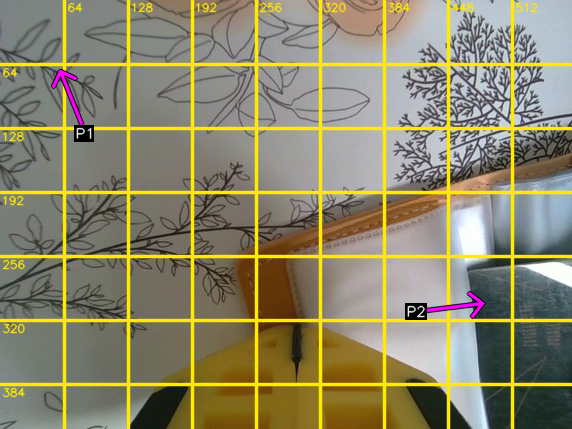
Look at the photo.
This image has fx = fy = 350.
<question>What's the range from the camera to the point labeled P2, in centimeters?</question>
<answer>10.4</answer>
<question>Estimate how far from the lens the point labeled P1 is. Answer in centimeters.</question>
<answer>7.0</answer>
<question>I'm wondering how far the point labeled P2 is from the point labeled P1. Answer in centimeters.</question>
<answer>12.3</answer>
